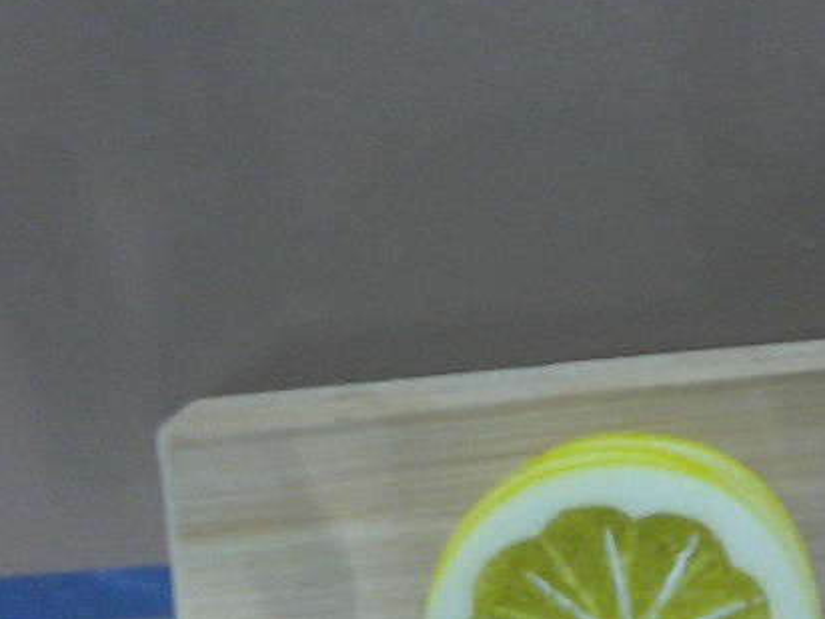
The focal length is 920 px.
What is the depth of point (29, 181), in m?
0.169
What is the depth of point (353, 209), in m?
0.169
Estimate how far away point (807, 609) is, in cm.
13.9
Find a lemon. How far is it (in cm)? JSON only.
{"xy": [633, 557], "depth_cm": 13.8}
